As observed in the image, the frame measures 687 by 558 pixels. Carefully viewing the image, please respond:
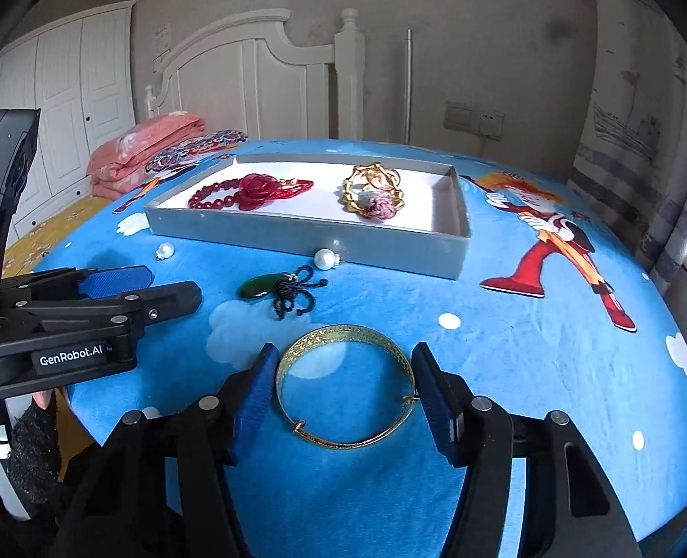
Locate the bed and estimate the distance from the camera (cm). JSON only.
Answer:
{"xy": [502, 380], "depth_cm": 11.4}

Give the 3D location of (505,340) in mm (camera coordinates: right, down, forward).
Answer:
(89, 34, 132)

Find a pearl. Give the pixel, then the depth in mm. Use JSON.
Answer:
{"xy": [325, 258], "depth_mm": 178}

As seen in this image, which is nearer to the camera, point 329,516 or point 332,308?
point 329,516

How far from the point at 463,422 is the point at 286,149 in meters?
0.51

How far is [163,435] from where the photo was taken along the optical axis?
5.9cm

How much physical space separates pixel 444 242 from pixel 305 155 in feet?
0.77

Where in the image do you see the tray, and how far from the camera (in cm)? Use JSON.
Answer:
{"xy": [308, 236], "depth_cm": 18.4}

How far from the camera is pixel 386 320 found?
0.488 ft

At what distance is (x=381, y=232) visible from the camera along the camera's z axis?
16.6 cm

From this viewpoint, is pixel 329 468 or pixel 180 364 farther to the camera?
pixel 180 364

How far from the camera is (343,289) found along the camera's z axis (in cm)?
16.9

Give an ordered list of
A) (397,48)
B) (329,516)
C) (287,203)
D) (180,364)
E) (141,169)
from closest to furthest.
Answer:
1. (329,516)
2. (180,364)
3. (287,203)
4. (397,48)
5. (141,169)

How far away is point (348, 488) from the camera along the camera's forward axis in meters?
0.08

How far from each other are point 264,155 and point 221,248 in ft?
0.61

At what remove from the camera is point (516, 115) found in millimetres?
568

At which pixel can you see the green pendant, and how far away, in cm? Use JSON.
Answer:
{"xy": [261, 286], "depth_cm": 16.6}

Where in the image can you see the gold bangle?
(344, 389)

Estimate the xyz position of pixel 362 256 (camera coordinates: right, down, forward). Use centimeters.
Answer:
(1.3, -1.5, 18.2)

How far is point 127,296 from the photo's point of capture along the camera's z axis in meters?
0.10

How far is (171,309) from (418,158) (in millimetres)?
423

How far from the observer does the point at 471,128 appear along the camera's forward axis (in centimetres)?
66.2
